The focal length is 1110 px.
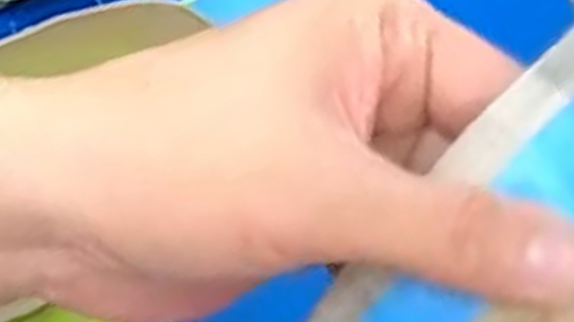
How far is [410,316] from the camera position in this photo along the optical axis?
0.832 ft

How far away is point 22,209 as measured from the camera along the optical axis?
239 mm

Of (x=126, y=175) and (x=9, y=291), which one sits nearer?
(x=126, y=175)

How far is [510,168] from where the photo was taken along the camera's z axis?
0.244m

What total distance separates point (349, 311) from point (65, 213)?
0.230 ft

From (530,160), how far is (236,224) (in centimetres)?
6.8

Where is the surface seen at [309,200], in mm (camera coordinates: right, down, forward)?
(5, 8, 225)

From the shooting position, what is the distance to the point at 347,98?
0.808ft

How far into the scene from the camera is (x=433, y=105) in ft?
0.844

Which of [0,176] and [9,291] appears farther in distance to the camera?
[9,291]

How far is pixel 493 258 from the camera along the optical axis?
0.752ft

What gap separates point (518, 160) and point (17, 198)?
0.355 ft

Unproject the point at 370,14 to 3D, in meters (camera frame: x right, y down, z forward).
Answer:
(0.019, -0.033, 0.255)

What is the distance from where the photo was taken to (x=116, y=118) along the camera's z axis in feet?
0.751

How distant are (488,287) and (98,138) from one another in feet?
0.284

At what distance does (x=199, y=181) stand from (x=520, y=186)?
72mm

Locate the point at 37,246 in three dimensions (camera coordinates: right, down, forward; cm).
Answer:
(-5.5, 1.9, 24.7)

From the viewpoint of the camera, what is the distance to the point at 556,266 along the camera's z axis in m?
0.231

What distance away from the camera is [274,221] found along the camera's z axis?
226mm
